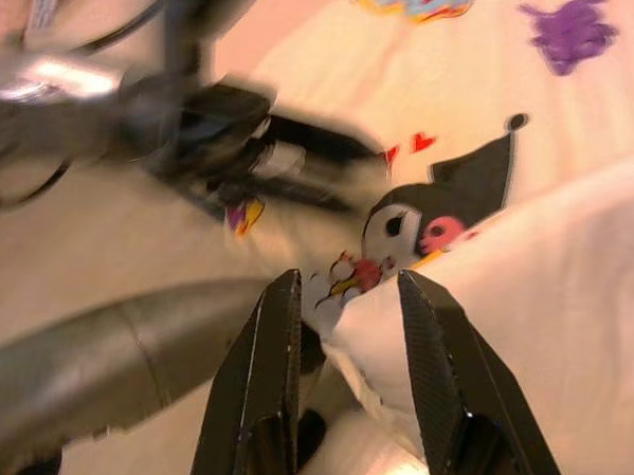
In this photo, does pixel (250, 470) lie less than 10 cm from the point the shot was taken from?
yes
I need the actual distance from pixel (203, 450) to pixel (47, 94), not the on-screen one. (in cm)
20.2 cm
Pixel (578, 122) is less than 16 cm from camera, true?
no
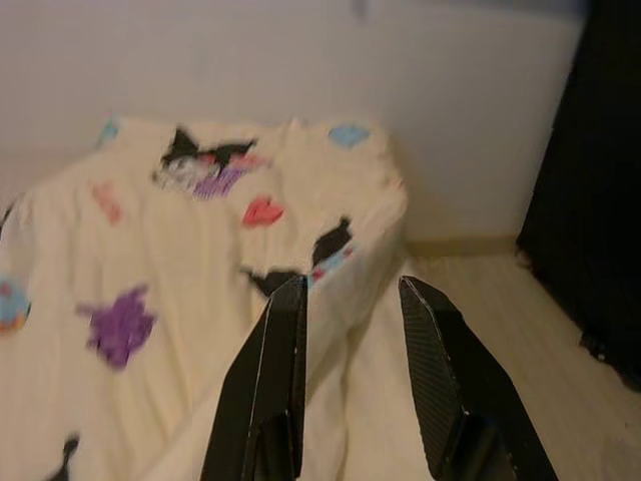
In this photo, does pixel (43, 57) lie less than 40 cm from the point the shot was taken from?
no
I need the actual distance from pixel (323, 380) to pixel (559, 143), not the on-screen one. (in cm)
84.3 cm
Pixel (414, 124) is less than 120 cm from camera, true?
yes
